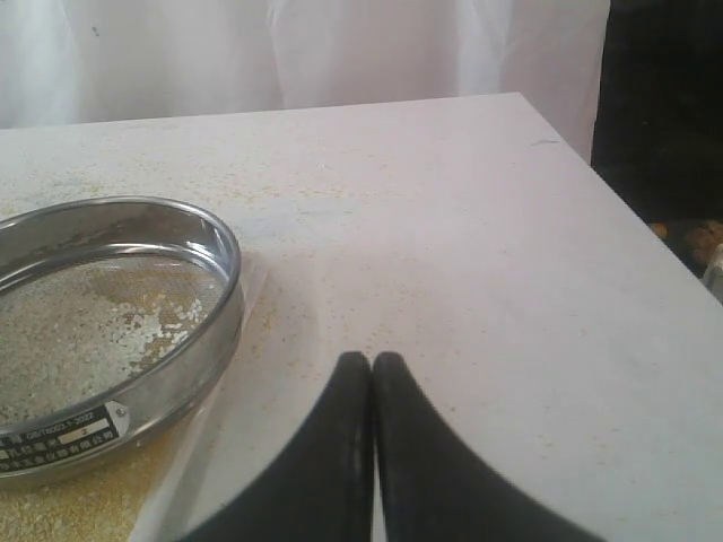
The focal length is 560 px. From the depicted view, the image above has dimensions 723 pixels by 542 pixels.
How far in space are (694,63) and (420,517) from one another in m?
2.161

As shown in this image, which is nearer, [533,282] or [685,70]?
[533,282]

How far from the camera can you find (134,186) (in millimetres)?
551

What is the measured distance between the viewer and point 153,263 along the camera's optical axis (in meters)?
0.420

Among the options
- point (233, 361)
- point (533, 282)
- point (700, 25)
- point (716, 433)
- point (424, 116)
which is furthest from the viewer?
point (700, 25)

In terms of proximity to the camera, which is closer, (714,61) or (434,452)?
(434,452)

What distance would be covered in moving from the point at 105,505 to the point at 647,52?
2.010m

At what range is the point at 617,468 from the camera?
0.911 ft

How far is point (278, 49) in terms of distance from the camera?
28.53 inches

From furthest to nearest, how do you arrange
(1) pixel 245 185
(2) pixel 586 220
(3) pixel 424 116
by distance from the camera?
(3) pixel 424 116 → (1) pixel 245 185 → (2) pixel 586 220

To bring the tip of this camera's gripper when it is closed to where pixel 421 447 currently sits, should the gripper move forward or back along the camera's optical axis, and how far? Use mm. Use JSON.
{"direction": "back", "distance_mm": 41}

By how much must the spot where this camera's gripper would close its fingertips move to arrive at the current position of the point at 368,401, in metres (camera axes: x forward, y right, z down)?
(-0.025, 0.000, -0.008)

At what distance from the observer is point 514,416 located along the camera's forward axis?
1.002 feet

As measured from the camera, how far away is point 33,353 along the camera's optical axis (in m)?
0.353

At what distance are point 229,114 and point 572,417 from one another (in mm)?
559

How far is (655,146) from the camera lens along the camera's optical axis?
1.934 metres

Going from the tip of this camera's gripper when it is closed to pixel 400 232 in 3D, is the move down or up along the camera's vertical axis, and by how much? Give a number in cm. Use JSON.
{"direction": "up", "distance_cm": 4.7}

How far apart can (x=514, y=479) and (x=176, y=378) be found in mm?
175

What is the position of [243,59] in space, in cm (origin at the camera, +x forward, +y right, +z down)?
(72.4, -15.1, -24.5)

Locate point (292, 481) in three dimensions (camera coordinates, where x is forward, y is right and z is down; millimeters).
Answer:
(72, -9, 30)

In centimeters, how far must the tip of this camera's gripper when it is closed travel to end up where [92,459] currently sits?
18.5

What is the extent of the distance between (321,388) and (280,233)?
0.176m

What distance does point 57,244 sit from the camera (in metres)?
0.398

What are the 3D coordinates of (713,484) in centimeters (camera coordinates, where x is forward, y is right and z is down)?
(26.8, 16.9, 11.3)

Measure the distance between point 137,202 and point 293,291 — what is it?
5.05 inches

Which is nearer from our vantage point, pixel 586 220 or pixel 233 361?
pixel 233 361

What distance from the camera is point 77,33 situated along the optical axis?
670 millimetres
